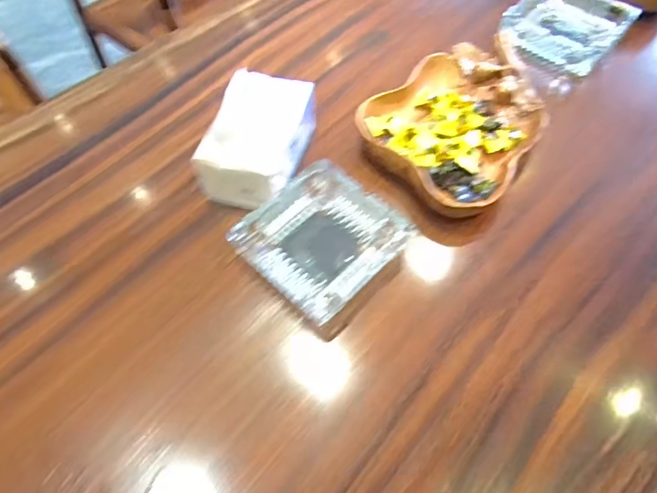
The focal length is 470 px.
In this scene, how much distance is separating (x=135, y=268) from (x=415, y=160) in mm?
358

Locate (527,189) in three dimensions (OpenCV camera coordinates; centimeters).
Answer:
(25.3, -7.3, 59.7)

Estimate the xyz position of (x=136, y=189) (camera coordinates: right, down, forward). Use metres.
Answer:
(-0.254, -0.075, 0.617)

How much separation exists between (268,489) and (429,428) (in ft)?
0.520

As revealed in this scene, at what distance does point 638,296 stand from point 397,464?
1.063 feet

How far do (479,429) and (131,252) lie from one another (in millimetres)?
434

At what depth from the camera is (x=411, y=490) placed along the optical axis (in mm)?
416

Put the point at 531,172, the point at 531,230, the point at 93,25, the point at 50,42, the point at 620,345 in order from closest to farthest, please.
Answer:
the point at 620,345 < the point at 531,230 < the point at 531,172 < the point at 93,25 < the point at 50,42

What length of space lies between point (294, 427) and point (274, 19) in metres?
0.674

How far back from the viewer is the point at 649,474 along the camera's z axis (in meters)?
0.421

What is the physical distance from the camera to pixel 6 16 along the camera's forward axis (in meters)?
1.629

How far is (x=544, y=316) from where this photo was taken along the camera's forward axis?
1.643 ft

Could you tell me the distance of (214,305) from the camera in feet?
1.679

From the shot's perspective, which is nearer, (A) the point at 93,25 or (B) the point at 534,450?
(B) the point at 534,450

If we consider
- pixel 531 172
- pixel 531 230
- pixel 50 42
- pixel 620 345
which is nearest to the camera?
pixel 620 345

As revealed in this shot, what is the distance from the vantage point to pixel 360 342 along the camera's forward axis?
495 millimetres

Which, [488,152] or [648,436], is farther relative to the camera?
[488,152]

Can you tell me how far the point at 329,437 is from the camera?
0.445 m

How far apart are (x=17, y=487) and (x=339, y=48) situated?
690 mm

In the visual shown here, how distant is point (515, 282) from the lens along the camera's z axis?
1.716 ft

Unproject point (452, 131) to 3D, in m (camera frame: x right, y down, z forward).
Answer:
(0.155, -0.144, 0.584)

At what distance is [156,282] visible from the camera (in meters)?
0.535
